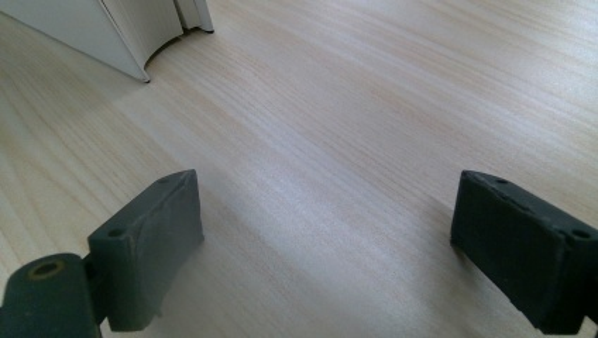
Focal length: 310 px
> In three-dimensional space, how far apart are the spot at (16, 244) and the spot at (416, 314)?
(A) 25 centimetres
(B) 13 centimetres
B
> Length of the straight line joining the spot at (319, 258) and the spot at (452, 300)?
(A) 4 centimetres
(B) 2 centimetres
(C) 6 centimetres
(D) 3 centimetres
A
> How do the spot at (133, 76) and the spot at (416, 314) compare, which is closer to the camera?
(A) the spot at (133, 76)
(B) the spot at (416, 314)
B
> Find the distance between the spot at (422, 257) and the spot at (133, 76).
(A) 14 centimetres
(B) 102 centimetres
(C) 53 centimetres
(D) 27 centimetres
A
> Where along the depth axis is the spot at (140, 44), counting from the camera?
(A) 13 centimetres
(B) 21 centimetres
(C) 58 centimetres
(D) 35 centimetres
A
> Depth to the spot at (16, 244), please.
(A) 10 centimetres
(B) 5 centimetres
A
